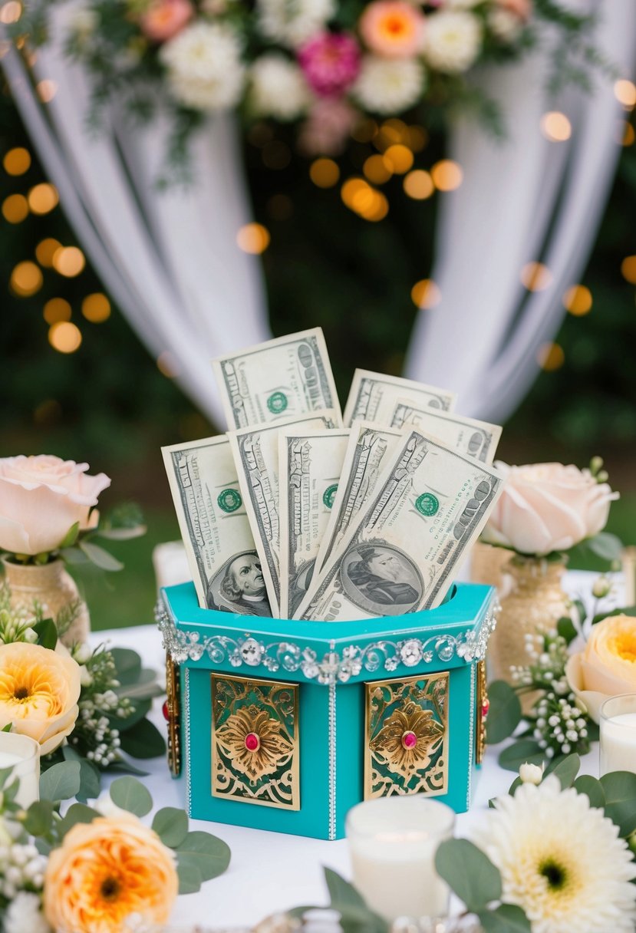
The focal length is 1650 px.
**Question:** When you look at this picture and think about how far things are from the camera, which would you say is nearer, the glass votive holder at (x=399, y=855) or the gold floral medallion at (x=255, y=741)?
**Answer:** glass votive holder

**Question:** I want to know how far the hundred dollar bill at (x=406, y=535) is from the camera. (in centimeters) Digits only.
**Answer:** 117.0

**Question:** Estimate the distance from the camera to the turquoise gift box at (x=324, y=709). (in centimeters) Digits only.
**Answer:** 108.6

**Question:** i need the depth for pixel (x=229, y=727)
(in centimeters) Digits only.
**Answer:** 111.0

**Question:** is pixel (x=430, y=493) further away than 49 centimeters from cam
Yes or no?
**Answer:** Yes.

